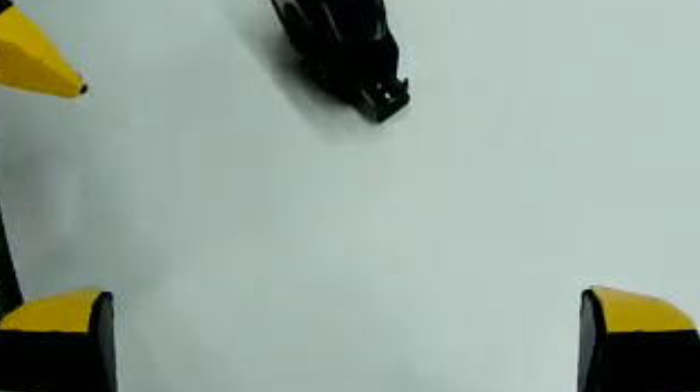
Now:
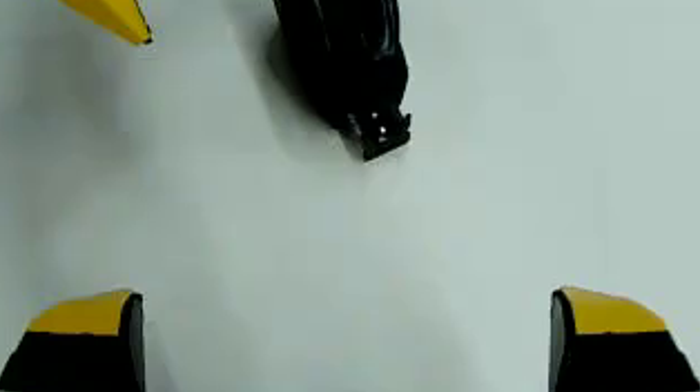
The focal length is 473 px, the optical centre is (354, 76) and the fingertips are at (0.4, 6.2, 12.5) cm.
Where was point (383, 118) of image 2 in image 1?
[386, 87]
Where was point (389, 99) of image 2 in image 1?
[387, 71]
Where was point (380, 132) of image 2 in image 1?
[386, 98]
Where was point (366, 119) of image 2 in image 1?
[374, 90]
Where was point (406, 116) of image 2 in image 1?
[404, 81]
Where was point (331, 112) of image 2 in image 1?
[343, 92]
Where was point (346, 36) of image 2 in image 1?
[351, 29]
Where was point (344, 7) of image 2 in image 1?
[345, 7]
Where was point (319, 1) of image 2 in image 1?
[327, 5]
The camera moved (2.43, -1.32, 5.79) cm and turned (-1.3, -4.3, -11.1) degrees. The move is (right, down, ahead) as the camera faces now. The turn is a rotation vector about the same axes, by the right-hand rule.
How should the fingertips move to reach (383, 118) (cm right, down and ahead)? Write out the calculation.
Match in image 1: (386, 87)
Lens distortion: small
Without the rotation = (386, 87) rotated by (1.3, 4.3, 11.1) degrees = (420, 86)
Disparity in x = 420 - 383 = 37 px
Pixels from centre = 420 - 354 = 66 px
Depth = (focal length × move right - pixels from centre × move ahead) / disparity = (473 × 2.43 - 66 × 5.79) / 37 = (1149.39 - 382.14) / 37 = 767.25 / 37 = 20.7 cm
Right of the camera = (x - centre x) × depth / focal length = (383 - 354) × 20.7 / 473 = 1.3 cm
Down from the camera = (y - centre y) × depth / focal length = (118 - 76) × 20.7 / 473 = 1.8 cm
Offset = (right, down, depth) - fingertips = (1.3, 1.8, 20.7) - (0.4, 6.2, 12.5) = (0.9, -4.4, 8.2) cm
If I closed now, would that point be between the fingertips? no
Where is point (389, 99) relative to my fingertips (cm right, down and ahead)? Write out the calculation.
Match in image 1: (387, 71)
Lens distortion: small
Without the rotation = (387, 71) rotated by (1.3, 4.3, 11.1) degrees = (424, 70)
Disparity in x = 424 - 389 = 35 px
Pixels from centre = 424 - 354 = 70 px
Depth = (focal length × move right - pixels from centre × move ahead) / disparity = (473 × 2.43 - 70 × 5.79) / 35 = (1149.39 - 405.3) / 35 = 744.09 / 35 = 21.3 cm
Right of the camera = (x - centre x) × depth / focal length = (389 - 354) × 21.3 / 473 = 1.6 cm
Down from the camera = (y - centre y) × depth / focal length = (99 - 76) × 21.3 / 473 = 1.0 cm
Offset = (right, down, depth) - fingertips = (1.6, 1.0, 21.3) - (0.4, 6.2, 12.5) = (1.2, -5.2, 8.8) cm
If I closed now, would that point be between the fingertips? no
